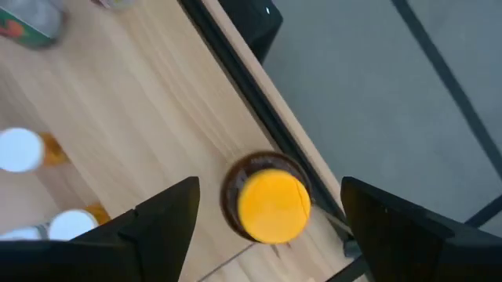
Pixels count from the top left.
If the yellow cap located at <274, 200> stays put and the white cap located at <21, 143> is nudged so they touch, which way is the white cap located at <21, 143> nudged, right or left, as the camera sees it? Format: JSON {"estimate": "right"}
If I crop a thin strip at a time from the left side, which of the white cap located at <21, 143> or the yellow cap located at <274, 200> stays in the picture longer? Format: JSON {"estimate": "the yellow cap"}
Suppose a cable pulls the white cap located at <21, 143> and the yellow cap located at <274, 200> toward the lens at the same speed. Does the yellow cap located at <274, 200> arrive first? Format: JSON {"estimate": "yes"}
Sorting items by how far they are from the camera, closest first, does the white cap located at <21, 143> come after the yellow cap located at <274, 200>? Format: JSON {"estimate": "yes"}
